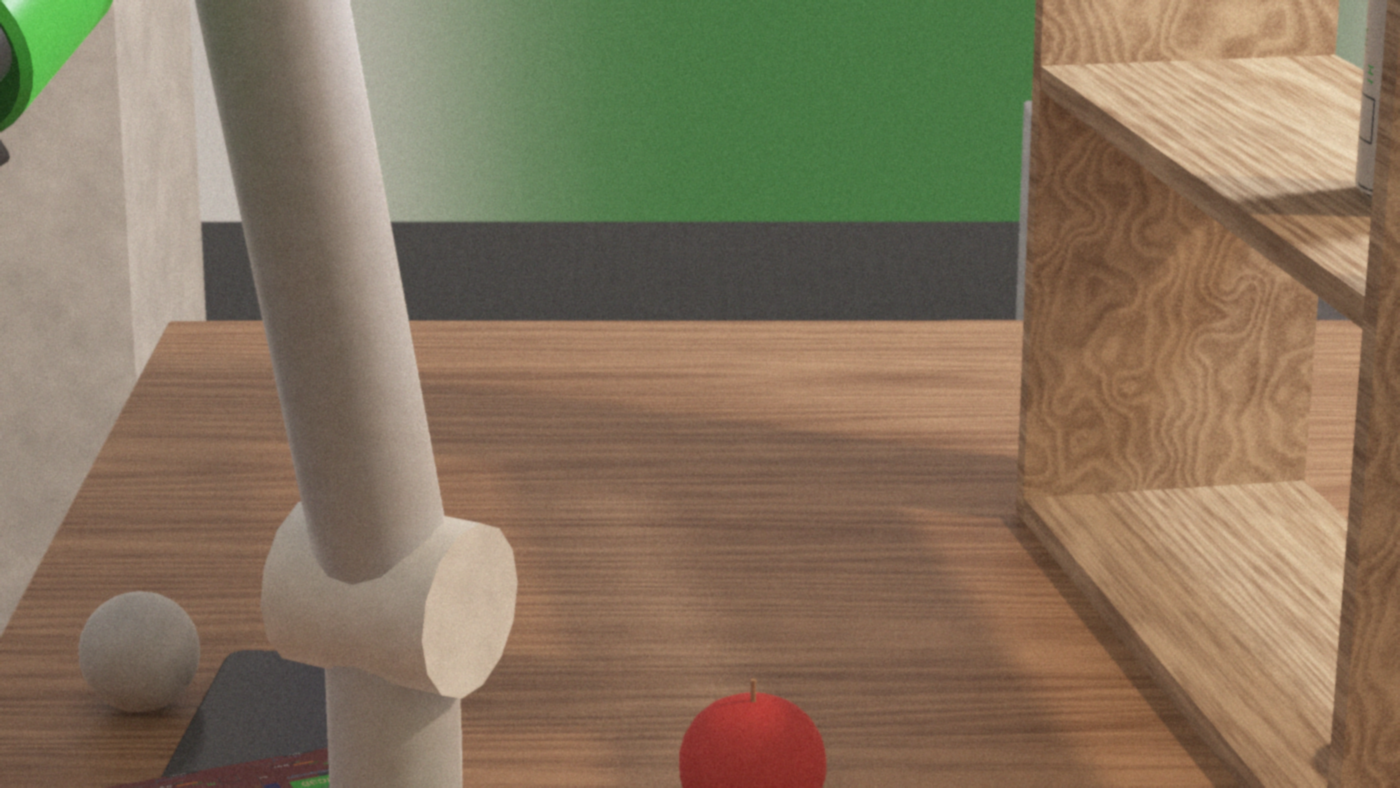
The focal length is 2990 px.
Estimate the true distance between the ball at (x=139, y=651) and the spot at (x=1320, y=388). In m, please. 0.83
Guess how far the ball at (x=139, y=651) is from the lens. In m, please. 1.39
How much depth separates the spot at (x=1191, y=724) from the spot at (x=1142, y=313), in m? 0.23
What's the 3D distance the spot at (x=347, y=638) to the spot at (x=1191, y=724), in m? 0.46
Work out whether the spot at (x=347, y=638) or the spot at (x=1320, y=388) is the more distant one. spot at (x=1320, y=388)
